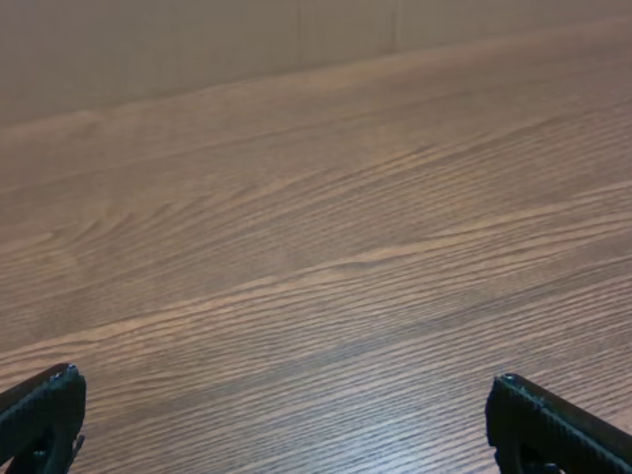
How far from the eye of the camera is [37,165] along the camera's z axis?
0.447 m

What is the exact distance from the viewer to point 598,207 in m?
0.371

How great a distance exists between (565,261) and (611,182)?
0.414 ft

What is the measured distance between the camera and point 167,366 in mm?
264

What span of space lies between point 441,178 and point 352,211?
9.8 cm

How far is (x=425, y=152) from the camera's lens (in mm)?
443

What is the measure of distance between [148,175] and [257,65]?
10.28 inches

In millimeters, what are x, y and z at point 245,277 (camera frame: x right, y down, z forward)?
(-53, 30, 319)

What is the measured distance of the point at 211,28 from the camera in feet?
1.781

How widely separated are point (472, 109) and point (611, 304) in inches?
11.38

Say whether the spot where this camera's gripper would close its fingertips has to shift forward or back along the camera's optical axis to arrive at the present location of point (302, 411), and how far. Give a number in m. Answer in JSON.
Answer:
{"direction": "forward", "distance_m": 0.147}

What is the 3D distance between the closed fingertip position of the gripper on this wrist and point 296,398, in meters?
0.164

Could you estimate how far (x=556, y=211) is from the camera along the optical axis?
0.368 m

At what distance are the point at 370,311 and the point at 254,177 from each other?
19.1 centimetres

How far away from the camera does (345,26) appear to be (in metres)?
0.607

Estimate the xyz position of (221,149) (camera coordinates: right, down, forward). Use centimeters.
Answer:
(-10.3, -9.5, 46.0)

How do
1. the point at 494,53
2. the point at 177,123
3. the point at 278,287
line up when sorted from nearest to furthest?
the point at 278,287 → the point at 177,123 → the point at 494,53

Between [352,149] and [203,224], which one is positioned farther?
[352,149]

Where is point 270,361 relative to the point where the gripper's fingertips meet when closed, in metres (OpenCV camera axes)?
(-0.022, 0.044, 0.171)

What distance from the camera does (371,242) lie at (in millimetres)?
344

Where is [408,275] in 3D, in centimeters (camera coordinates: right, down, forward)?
(6.7, 2.9, 31.8)

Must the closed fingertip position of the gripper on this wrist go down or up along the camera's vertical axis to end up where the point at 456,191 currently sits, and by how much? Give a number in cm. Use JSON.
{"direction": "up", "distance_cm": 7.5}

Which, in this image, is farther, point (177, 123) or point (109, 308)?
point (177, 123)

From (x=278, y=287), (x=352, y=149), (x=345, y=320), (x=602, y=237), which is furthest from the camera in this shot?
(x=352, y=149)

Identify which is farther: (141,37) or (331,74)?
(331,74)

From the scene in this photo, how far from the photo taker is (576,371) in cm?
25.9

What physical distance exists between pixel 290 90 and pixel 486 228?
1.083 feet
